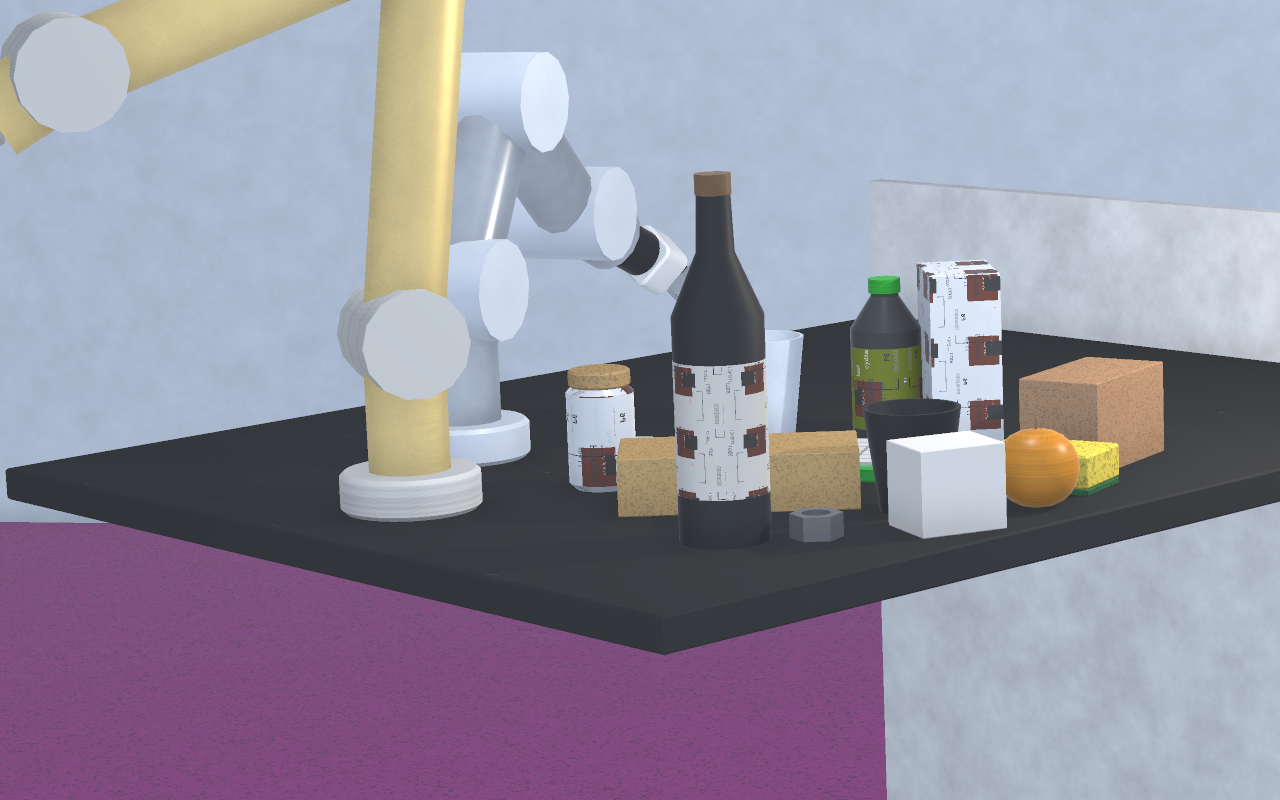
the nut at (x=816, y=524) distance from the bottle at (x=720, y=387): 0.5 ft
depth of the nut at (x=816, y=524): 9.3 ft
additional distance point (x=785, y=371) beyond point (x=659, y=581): 1.7 ft
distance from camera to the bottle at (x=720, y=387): 9.2 ft
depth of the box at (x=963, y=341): 10.5 ft
